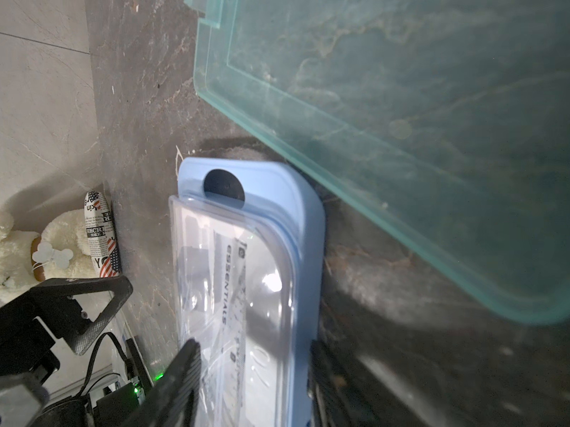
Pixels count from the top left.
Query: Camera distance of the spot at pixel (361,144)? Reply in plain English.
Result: About 7.8 centimetres.
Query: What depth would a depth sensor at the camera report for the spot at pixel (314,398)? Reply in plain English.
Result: Somewhere near 8.7 centimetres.
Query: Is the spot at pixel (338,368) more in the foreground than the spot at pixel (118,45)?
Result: Yes.
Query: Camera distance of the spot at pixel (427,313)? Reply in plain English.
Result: 7.3 centimetres from the camera.
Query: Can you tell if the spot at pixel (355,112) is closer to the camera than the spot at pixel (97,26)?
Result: Yes.
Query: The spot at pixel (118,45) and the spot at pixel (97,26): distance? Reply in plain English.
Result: About 11.1 centimetres apart.
